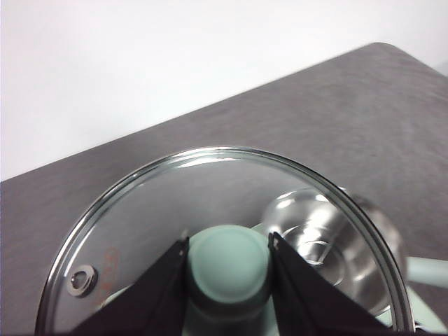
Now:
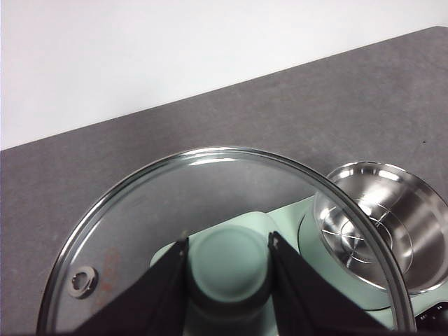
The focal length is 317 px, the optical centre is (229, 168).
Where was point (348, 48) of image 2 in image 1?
[294, 70]
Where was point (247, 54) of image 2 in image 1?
[192, 85]
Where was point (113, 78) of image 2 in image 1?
[49, 121]
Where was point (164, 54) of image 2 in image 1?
[103, 92]
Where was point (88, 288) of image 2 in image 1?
moved
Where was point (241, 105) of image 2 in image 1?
[191, 135]
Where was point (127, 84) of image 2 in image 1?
[65, 125]
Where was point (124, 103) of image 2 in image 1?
[66, 145]
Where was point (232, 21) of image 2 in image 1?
[171, 54]
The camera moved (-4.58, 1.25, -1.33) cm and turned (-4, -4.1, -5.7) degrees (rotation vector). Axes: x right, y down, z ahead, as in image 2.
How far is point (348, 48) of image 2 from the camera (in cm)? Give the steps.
Match in image 1: (294, 70)
Lens distortion: small
With the camera's turn undone = (294, 70) rotated by (4, 4.1, 5.7) degrees = (331, 52)
Shift in x = 331 - 348 = -17 px
Pixels from centre = 331 - 229 = 102 px
Depth = (focal length * move right - pixels from centre * move ahead) / shift = (317 * (-4.58) - 102 * (-1.33)) / (-17) = (-1451.86 - (-135.66)) / (-17) = -1316.2 / (-17) = 77.4 cm
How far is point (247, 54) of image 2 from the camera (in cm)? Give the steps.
Match in image 1: (192, 85)
Lens distortion: small
With the camera's turn undone = (192, 85) rotated by (4, 4.1, 5.7) degrees = (224, 59)
Shift in x = 224 - 247 = -23 px
Pixels from centre = 224 - 229 = -5 px
Depth = (focal length * move right - pixels from centre * move ahead) / shift = (317 * (-4.58) - (-5) * (-1.33)) / (-23) = (-1451.86 - 6.65) / (-23) = -1458.51 / (-23) = 63.4 cm
